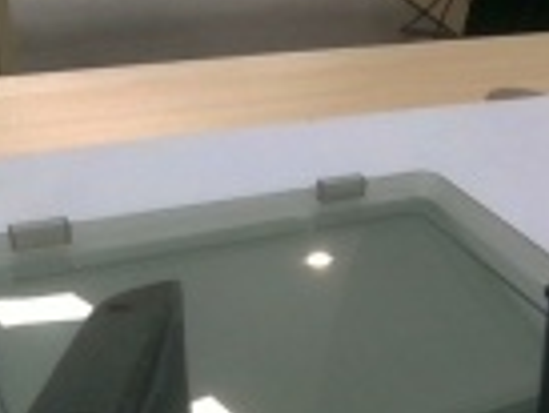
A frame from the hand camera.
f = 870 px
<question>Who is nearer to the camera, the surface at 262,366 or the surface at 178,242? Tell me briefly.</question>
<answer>The surface at 262,366, I think.</answer>
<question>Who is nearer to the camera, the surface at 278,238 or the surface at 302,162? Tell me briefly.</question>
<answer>The surface at 278,238, I think.</answer>
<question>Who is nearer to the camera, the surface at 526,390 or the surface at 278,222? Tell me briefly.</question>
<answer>The surface at 526,390, I think.</answer>
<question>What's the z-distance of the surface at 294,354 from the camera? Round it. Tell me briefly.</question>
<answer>Approximately 0.27 m.</answer>
